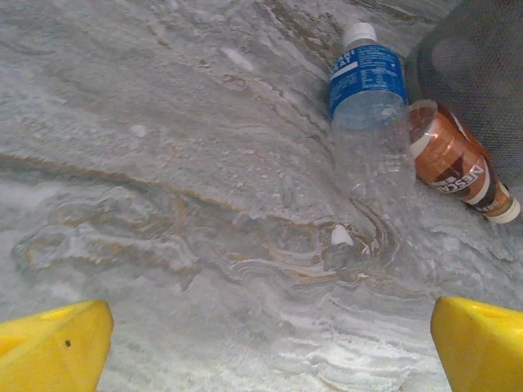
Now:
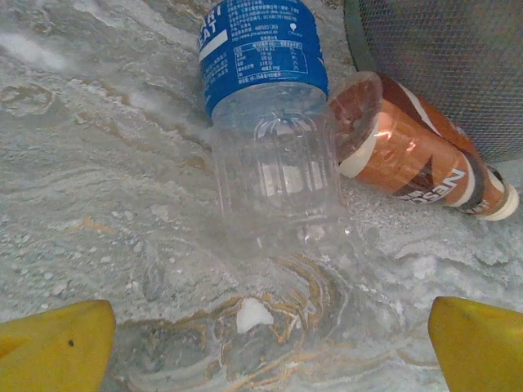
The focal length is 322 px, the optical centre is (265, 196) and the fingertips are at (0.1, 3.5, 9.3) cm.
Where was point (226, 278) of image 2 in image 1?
[327, 209]
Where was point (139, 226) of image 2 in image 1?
[283, 163]
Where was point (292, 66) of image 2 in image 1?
[392, 83]
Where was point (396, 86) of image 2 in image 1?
[444, 108]
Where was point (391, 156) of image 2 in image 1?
[436, 150]
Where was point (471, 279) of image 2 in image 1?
[485, 264]
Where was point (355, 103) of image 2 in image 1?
[417, 118]
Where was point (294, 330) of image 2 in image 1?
[365, 254]
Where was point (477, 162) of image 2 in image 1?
[492, 168]
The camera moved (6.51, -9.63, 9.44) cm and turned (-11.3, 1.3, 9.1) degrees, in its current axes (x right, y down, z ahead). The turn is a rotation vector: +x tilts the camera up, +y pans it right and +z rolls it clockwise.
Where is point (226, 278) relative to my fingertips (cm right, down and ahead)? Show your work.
Same point in image 1: (327, 209)
Lens distortion: small
Corrected for the turn = (327, 209) rotated by (11.3, -1.3, -9.1) degrees = (317, 136)
Parallax in y = 136 - 278 = -142 px
Pixels from centre = 136 - 196 = -60 px
Depth = (focal length * move down - pixels from centre * move ahead) / parallax = (322 * (-9.63) - (-60) * 9.44) / (-142) = (-3100.86 - (-566.4)) / (-142) = -2534.46 / (-142) = 17.8 cm
Right of the camera = (x - centre x) * depth / focal length = (226 - 265) * 17.8 / 322 = -2.2 cm
Down from the camera = (y - centre y) * depth / focal length = (278 - 196) * 17.8 / 322 = 4.5 cm
Offset = (right, down, depth) - fingertips = (-2.2, 4.5, 17.8) - (0.1, 3.5, 9.3) = (-2.3, 1.0, 8.5) cm
Between the fingers? no
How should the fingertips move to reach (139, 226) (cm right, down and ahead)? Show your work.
Same point in image 1: (283, 163)
Lens distortion: small
Corrected for the turn = (283, 163) rotated by (11.3, -1.3, -9.1) degrees = (265, 95)
Parallax in y = 95 - 226 = -131 px
Pixels from centre = 95 - 196 = -101 px
Depth = (focal length * move down - pixels from centre * move ahead) / parallax = (322 * (-9.63) - (-101) * 9.44) / (-131) = (-3100.86 - (-953.44)) / (-131) = -2147.42 / (-131) = 16.4 cm
Right of the camera = (x - centre x) * depth / focal length = (139 - 265) * 16.4 / 322 = -6.4 cm
Down from the camera = (y - centre y) * depth / focal length = (226 - 196) * 16.4 / 322 = 1.5 cm
Offset = (right, down, depth) - fingertips = (-6.4, 1.5, 16.4) - (0.1, 3.5, 9.3) = (-6.5, -2.0, 7.1) cm
Between the fingers? no
